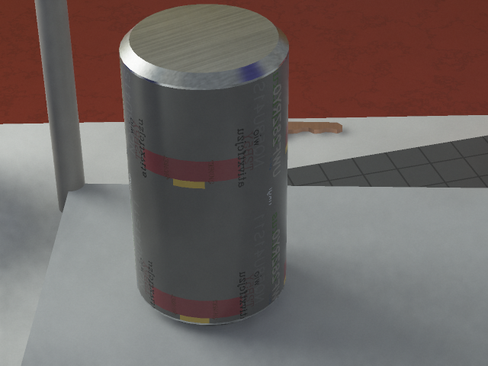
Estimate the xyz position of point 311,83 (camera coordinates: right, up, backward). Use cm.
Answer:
(11.9, 17.6, -211.4)

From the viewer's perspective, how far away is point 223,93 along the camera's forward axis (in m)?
0.440

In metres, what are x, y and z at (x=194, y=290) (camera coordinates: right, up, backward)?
(-0.021, -0.044, -0.492)

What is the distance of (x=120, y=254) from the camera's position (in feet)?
1.803

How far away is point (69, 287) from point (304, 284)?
104 mm

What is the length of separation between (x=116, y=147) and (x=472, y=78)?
1.555 meters

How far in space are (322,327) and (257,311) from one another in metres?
0.028

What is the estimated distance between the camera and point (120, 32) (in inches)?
89.93

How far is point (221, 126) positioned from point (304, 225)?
0.429 ft

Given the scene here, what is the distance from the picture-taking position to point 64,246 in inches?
21.84

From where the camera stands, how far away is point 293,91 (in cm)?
209.2

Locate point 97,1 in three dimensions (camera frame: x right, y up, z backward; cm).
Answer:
(-29.3, 36.4, -239.9)

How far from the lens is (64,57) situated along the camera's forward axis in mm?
552

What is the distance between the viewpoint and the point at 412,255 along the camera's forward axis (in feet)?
1.795

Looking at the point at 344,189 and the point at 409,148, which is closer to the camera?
the point at 344,189

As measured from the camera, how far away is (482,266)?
54.0 centimetres

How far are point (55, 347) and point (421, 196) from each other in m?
0.197

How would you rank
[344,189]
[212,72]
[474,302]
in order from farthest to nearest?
[344,189] → [474,302] → [212,72]

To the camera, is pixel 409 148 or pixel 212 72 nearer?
pixel 212 72

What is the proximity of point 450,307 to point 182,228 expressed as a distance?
0.126 metres

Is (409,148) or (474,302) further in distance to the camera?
(409,148)

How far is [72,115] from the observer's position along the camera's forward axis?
571 mm

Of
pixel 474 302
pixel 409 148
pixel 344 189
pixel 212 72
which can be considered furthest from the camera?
pixel 409 148
